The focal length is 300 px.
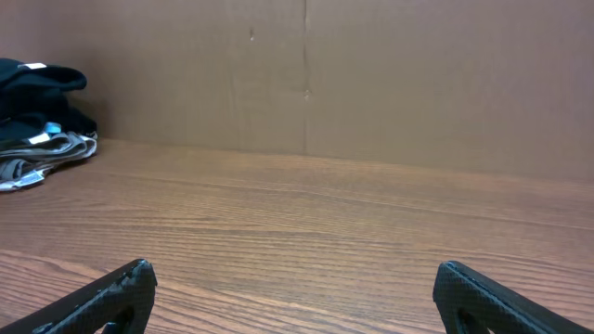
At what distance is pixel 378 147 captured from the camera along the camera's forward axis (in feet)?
1.992

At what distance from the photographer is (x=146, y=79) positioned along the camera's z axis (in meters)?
0.638

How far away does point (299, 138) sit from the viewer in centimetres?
63.5

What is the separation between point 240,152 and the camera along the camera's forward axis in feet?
2.190

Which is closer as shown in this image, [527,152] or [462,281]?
[462,281]

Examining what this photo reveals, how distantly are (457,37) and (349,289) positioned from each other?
1.441 ft

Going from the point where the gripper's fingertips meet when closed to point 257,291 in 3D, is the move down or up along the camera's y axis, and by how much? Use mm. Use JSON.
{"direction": "down", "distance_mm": 100}

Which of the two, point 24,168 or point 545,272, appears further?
point 24,168

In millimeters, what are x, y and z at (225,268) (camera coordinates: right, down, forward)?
(-80, 120, 351)

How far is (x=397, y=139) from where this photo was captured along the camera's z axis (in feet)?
1.937

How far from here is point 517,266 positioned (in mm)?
353

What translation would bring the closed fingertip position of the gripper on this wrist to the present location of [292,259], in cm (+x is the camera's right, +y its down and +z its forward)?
(-0.2, 7.9, 27.0)

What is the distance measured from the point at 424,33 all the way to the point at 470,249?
349mm

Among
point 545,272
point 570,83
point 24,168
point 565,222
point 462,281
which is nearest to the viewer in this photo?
point 462,281

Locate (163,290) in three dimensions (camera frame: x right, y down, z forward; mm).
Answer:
(-140, 134, 320)

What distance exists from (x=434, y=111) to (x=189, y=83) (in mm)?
486

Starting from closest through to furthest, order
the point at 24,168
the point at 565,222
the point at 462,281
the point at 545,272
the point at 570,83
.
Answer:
the point at 462,281 → the point at 545,272 → the point at 565,222 → the point at 570,83 → the point at 24,168

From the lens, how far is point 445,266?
0.295 feet

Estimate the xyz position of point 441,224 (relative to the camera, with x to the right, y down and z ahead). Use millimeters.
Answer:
(209, 84, 426)

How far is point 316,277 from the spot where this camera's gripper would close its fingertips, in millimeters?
261

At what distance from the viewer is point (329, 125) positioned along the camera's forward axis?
1.991 feet

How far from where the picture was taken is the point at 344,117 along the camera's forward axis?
0.594 metres

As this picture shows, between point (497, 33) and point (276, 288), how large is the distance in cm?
51.3

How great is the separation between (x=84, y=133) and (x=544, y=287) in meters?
0.823

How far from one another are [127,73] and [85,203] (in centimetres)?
30.6

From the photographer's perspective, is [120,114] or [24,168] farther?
[120,114]

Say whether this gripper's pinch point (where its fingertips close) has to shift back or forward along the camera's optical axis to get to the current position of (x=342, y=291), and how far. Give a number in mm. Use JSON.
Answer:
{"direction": "forward", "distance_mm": 226}
